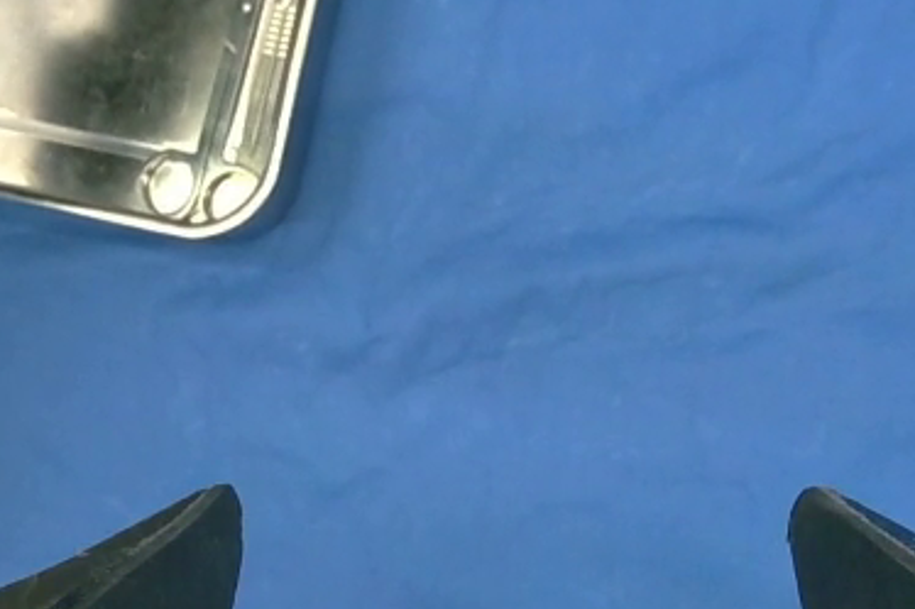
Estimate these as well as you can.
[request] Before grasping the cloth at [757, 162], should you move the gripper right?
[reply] yes
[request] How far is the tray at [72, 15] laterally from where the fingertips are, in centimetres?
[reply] About 18.1 centimetres left, I think.
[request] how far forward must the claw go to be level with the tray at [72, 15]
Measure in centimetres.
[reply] The tray at [72, 15] is 28.1 centimetres ahead.
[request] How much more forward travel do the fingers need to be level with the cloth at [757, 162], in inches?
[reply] Estimated 8.5 inches.
